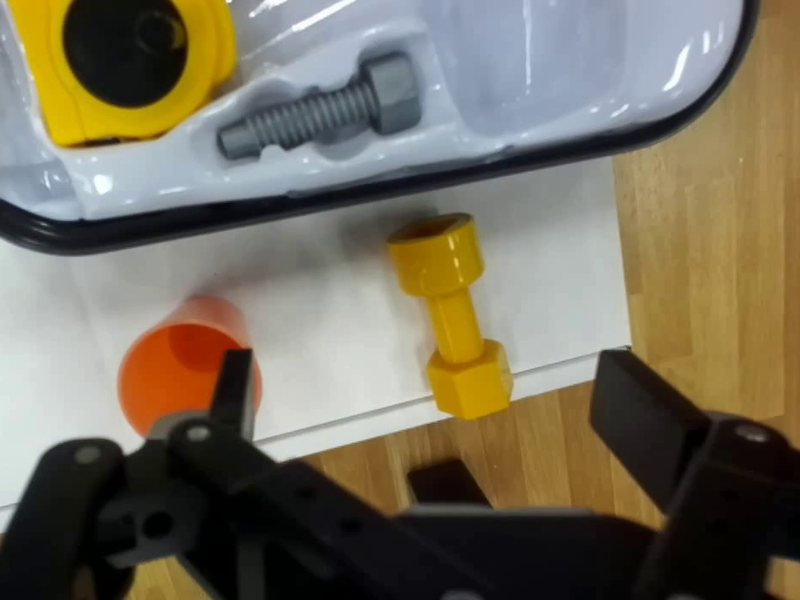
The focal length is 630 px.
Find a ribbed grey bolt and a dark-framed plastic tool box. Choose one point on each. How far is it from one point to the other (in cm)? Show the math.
Ribbed grey bolt: pixel (318, 113), depth: about 16.4 cm
Dark-framed plastic tool box: pixel (292, 206), depth: about 17.6 cm
Difference across the image: about 2.4 cm
Depth difference = 17.6 - 16.4 = 1.2 cm
Straight-line distance = sqrt(difference across the image^2 + depth difference^2) = sqrt(2.4^2 + 1.2^2) = 2.7 cm
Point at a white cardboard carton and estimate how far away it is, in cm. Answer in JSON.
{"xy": [44, 353], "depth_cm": 23.0}
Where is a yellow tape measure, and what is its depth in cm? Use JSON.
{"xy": [130, 63], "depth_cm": 15.6}
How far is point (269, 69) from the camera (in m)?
0.164
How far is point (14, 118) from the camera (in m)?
0.167
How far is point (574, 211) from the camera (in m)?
0.225
